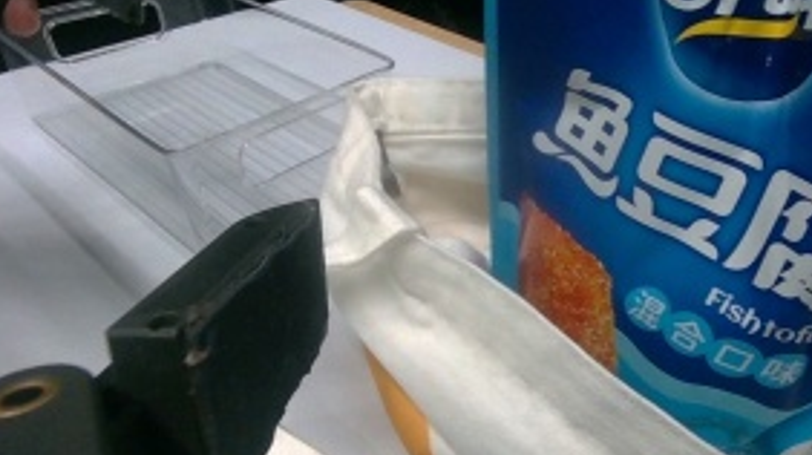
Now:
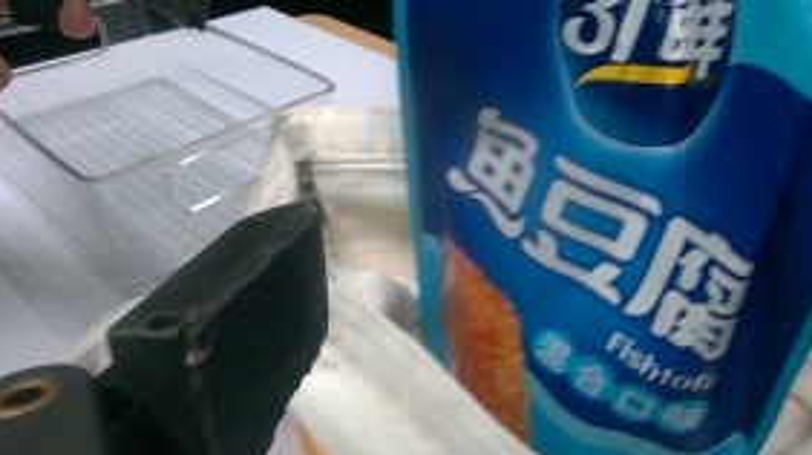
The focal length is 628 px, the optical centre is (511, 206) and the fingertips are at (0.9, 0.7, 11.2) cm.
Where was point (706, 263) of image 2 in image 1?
out of view
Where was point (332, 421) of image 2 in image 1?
[428, 376]
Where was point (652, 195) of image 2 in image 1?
[753, 150]
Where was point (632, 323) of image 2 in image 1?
[732, 278]
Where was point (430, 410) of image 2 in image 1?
[533, 363]
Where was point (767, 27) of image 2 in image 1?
out of view
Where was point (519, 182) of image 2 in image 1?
[611, 142]
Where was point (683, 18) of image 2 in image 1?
out of view
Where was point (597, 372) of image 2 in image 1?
[694, 328]
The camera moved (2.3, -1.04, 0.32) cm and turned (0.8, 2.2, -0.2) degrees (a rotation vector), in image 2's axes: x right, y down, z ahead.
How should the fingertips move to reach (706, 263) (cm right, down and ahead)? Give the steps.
Same point in image 1: out of view, so can't triangulate
Depth ≈ 16.8 cm
Right of the camera = (x − centre x) × depth ÷ focal length = (706 − 511) × 16.8 ÷ 628 = 5.2 cm
Down from the camera = (y − centre y) × depth ÷ focal length = (263 − 206) × 16.8 ÷ 628 = 1.5 cm
Offset = (right, down, depth) − fingertips = (5.2, 1.5, 16.8) − (0.9, 0.7, 11.2) = (4.3, 0.8, 5.6) cm
Between the fingers? no
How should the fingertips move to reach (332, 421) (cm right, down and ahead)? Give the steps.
Same point in image 1: (428, 376)
Lens distortion: small
Without the rotation = (428, 376) rotated by (-0.8, -2.2, 0.2) degrees = (402, 386)
Shift in x = 402 − 332 = 70 px
Pixels from centre = 402 − 511 = -109 px
Depth = (focal length × move right − pixels from centre × move ahead) ÷ shift = (628 × 2.3 − (-109) × 0.32) ÷ 70 = (1444.4 − (-34.88)) ÷ 70 = 1479.28 ÷ 70 = 21.1 cm
Right of the camera = (x − centre x) × depth ÷ focal length = (332 − 511) × 21.1 ÷ 628 = -6.0 cm
Down from the camera = (y − centre y) × depth ÷ focal length = (421 − 206) × 21.1 ÷ 628 = 7.2 cm
Offset = (right, down, depth) − fingertips = (-6.0, 7.2, 21.1) − (0.9, 0.7, 11.2) = (-6.9, 6.5, 9.9) cm
Between the fingers? no
